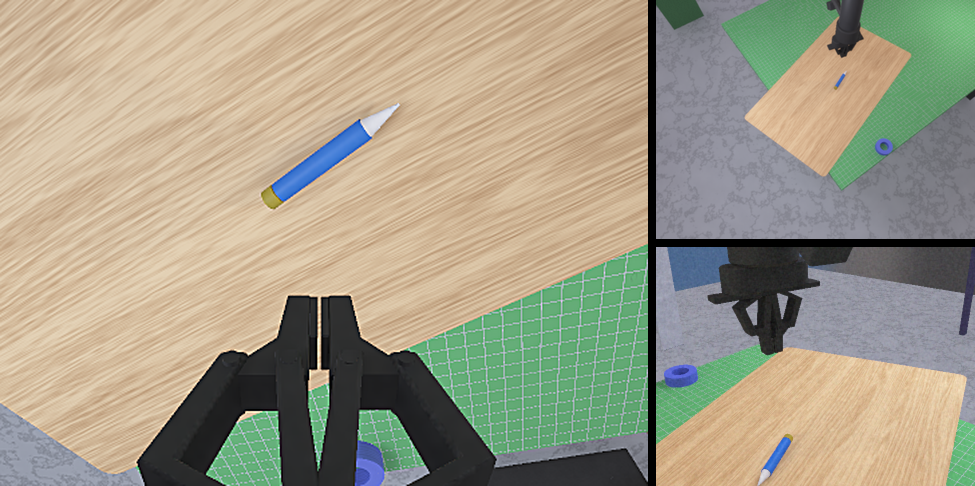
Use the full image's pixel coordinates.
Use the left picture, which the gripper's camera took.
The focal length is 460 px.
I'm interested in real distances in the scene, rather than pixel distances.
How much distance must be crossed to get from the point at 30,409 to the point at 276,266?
272mm

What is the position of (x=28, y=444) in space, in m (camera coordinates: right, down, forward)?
(-1.210, 0.824, 1.901)

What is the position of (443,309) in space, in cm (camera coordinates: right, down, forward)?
(9.3, 5.2, 35.6)

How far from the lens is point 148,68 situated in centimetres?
26.4

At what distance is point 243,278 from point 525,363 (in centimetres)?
25.0

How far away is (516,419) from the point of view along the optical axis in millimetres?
429

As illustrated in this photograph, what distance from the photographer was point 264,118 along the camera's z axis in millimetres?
279

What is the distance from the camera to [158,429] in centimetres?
42.7

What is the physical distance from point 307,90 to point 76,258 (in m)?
0.203

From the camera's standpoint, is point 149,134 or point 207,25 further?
point 149,134

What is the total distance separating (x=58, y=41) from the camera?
10.13 inches

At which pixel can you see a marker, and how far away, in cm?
(324, 158), 27.8 cm

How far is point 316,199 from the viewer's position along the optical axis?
0.307 metres

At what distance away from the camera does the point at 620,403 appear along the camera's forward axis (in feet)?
1.373

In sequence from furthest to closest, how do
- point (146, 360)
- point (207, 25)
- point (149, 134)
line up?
point (146, 360) → point (149, 134) → point (207, 25)

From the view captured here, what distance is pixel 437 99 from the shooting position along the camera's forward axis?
0.274 meters

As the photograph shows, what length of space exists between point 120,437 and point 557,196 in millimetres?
426
